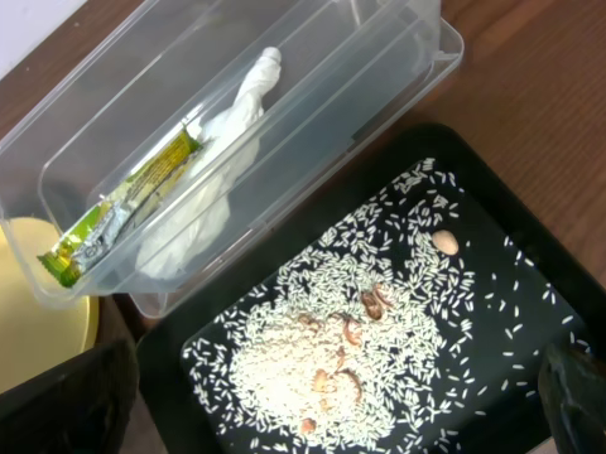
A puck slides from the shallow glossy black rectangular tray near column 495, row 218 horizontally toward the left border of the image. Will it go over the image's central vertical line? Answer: yes
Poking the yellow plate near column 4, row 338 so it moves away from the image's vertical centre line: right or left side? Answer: right
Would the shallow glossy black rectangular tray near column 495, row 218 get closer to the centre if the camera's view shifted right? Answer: yes
